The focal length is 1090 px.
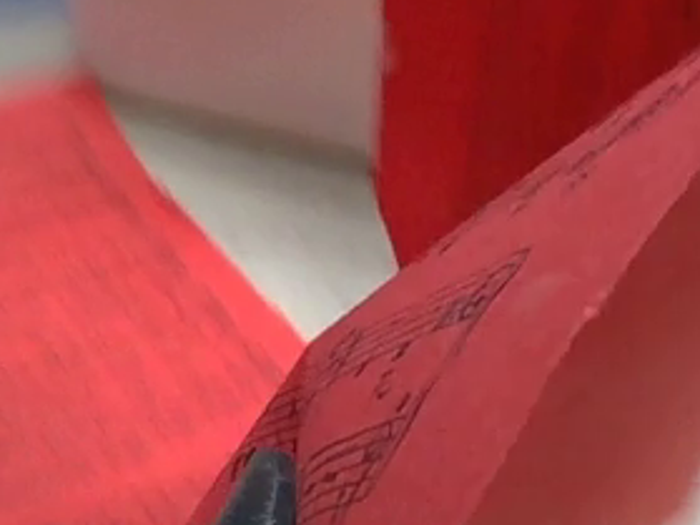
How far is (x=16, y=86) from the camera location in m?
0.532

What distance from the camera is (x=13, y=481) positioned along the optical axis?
1.159 ft

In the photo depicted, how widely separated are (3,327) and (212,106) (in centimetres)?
16.6

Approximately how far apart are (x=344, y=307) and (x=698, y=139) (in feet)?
1.212

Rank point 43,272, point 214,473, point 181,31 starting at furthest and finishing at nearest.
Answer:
point 181,31 > point 43,272 > point 214,473

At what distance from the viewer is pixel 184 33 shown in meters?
0.499

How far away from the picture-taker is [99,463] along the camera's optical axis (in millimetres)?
366

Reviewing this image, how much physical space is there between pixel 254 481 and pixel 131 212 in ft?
1.213

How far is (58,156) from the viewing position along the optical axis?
49.9 cm

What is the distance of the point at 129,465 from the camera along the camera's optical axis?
0.369 m

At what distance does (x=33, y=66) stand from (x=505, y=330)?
52.1 cm

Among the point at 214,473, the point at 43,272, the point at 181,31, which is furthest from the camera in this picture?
the point at 181,31

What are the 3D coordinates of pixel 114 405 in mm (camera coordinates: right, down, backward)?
(-86, 52, -389)

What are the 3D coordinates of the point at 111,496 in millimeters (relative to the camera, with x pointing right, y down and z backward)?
(-80, 78, -356)

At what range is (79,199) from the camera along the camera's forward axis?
0.481 metres

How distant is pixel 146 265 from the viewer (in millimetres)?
458

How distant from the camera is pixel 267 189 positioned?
52.0cm

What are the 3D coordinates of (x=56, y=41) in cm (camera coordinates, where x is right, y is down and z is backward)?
(-15.9, -11.8, -59.4)

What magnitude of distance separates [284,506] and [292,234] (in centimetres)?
38.2

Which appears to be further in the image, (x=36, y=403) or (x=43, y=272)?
(x=43, y=272)

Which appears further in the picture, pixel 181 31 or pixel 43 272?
pixel 181 31
